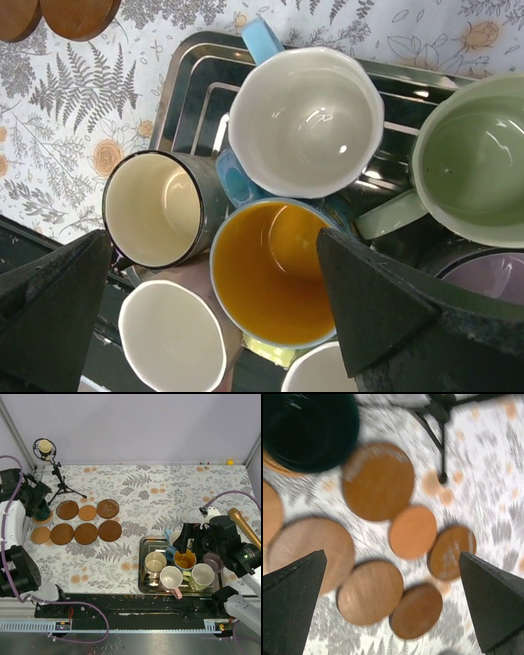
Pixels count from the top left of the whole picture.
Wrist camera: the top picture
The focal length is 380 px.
What is the remaining forward travel for the fingers to reach the yellow-orange mug at (269, 269) in centimetres? Leave out the unit. -> 6
How far must the arm move sideways so the gripper is aligned with the yellow-orange mug at (269, 269) in centimetres? -> 4 right
How far forward is the mostly hidden light blue mug at (263, 39), measured from the fingertips along where the gripper points in centimetres? Leave out the unit. -> 13
Is the pale green mug at (498, 170) to the gripper's left or to its right? -> right
Q: how far are the fingertips from the mauve mug at (519, 282) in centimetres? Leave out the unit. -> 23
How much do the fingers need to go left or right to get in line with the mostly hidden light blue mug at (263, 39) in centimetres? -> 3 right
